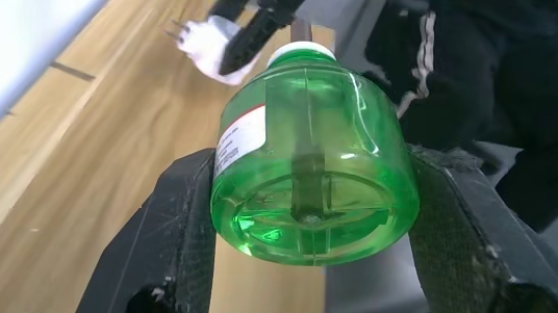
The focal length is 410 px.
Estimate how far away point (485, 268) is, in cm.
6.0
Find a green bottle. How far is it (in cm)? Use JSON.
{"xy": [314, 184], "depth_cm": 7.8}
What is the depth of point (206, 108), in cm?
41.5
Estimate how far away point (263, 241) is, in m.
0.093
